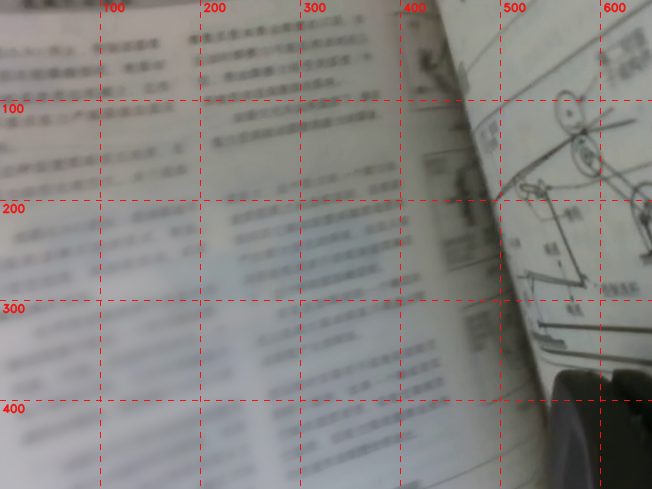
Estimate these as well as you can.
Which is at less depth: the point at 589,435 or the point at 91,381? the point at 589,435
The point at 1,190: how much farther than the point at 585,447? 2.3in
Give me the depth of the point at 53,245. 5.8in
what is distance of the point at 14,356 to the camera 5.6in
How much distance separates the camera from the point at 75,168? 5.9in
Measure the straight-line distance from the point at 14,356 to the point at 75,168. 1.6in
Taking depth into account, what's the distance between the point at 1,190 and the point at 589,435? 4.8in
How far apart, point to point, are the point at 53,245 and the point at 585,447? 4.3in
